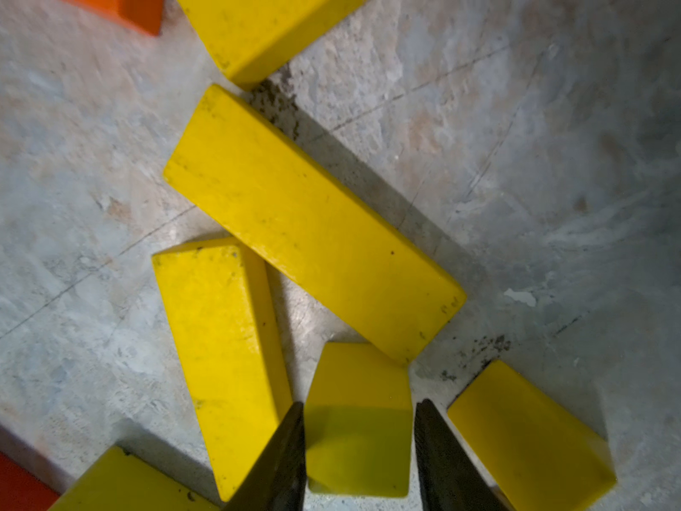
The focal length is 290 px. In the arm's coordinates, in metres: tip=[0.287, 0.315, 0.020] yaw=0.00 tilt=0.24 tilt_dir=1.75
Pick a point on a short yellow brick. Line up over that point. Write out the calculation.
Short yellow brick: at (358, 412)
Spot straight below the gripper: (354, 416)
Offset right in the picture ≈ 0.001 m
Offset up in the picture ≈ 0.014 m
Picture right, in the arm's axes = (cos(yaw), sin(yaw)) = (cos(0.00), sin(0.00)) = (1.000, 0.000)
Picture up, in the arm's axes = (-sin(yaw), cos(yaw)) = (0.000, 1.000)
Move = offset right · picture right + offset up · picture up = 0.001 · (1.000, 0.000) + 0.014 · (0.000, 1.000) = (0.001, 0.014) m
Target = tip + move = (0.287, 0.315) + (0.001, 0.014) = (0.288, 0.329) m
Distance to move = √(0.001² + 0.014²) = 0.014 m
Lined up to begin with (within 0.02 m)? 0.014 < 0.02, so yes
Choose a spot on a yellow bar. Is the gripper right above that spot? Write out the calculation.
Yellow bar: at (545, 456)
Spot straight below the gripper: (354, 416)
Offset right in the picture ≈ 0.059 m
Offset up in the picture ≈ -0.006 m
Picture right, in the arm's axes = (cos(yaw), sin(yaw)) = (cos(0.00), sin(0.00)) = (1.000, 0.000)
Picture up, in the arm's axes = (-sin(yaw), cos(yaw)) = (0.000, 1.000)
Move = offset right · picture right + offset up · picture up = 0.059 · (1.000, 0.000) + (-0.006) · (0.000, 1.000) = (0.059, -0.006) m
Target = tip + move = (0.287, 0.315) + (0.059, -0.006) = (0.346, 0.309) m
Distance to move = √(0.059² + (-0.006)²) = 0.059 m
Lined up (within 0.02 m)? 0.059 ≥ 0.02, so no
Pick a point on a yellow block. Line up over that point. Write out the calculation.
Yellow block: at (210, 275)
Spot straight below the gripper: (354, 416)
Offset right in the picture ≈ -0.044 m
Offset up in the picture ≈ 0.045 m
Picture right, in the arm's axes = (cos(yaw), sin(yaw)) = (cos(0.00), sin(0.00)) = (1.000, 0.000)
Picture up, in the arm's axes = (-sin(yaw), cos(yaw)) = (0.000, 1.000)
Move = offset right · picture right + offset up · picture up = -0.044 · (1.000, 0.000) + 0.045 · (0.000, 1.000) = (-0.044, 0.045) m
Target = tip + move = (0.287, 0.315) + (-0.044, 0.045) = (0.243, 0.360) m
Distance to move = √((-0.044)² + 0.045²) = 0.063 m
Lined up to begin with (within 0.02 m)? 0.063 ≥ 0.02, so no
